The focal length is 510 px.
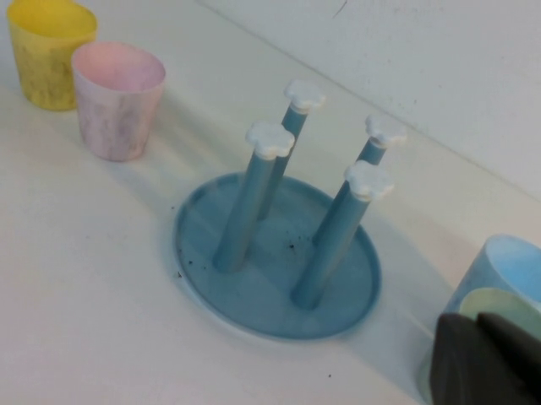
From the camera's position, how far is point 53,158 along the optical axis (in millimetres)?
454

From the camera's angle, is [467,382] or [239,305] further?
[239,305]

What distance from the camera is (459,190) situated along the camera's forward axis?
2.012 feet

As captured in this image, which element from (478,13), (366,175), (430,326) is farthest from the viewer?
(478,13)

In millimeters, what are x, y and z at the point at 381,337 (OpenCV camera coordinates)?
(93, 102, 424)

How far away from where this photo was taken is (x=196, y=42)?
66.2cm

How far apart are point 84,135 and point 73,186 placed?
0.05 m

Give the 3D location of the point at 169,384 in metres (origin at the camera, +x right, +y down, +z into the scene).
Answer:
(-0.066, 0.115, 0.345)

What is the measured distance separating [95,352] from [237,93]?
36.5 cm

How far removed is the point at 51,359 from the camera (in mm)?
334

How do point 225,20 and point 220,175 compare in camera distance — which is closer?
point 220,175

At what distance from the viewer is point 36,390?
12.54 inches

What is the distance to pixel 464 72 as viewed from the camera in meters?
0.61

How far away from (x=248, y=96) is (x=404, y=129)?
0.27 metres

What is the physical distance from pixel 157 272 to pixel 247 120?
24.3 cm

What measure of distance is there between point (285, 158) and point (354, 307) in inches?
5.46

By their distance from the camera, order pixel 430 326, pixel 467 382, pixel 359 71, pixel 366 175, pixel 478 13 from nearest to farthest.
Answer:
pixel 467 382, pixel 366 175, pixel 430 326, pixel 478 13, pixel 359 71

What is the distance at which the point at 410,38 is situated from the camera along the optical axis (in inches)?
24.53

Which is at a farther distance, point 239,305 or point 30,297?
point 239,305

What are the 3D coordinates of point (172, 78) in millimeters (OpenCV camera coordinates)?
(-112, -156, 593)

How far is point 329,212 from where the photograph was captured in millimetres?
460

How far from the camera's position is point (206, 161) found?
513 mm

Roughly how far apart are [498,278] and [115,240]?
0.29 m
